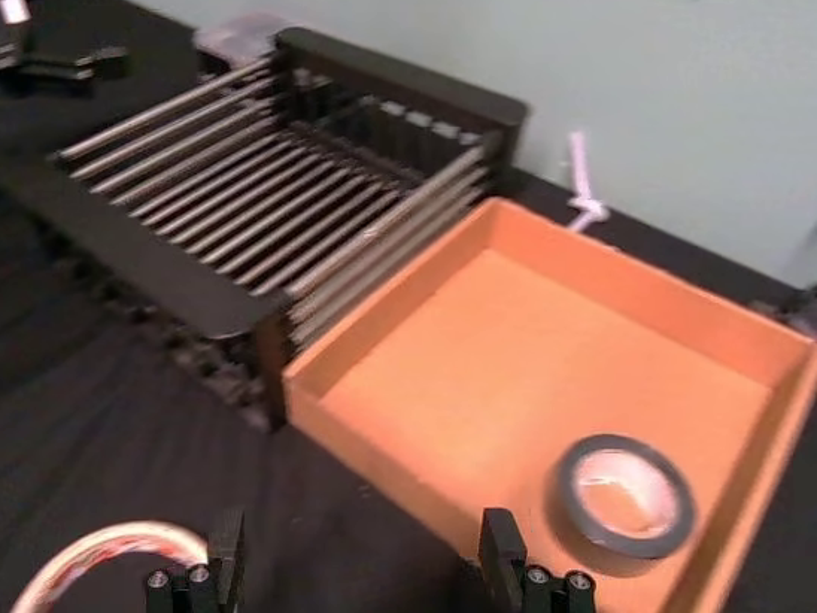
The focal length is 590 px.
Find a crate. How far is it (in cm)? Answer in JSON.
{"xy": [231, 215], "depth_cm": 42.9}
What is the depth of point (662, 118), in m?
0.395
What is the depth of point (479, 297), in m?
0.379
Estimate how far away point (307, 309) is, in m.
0.284
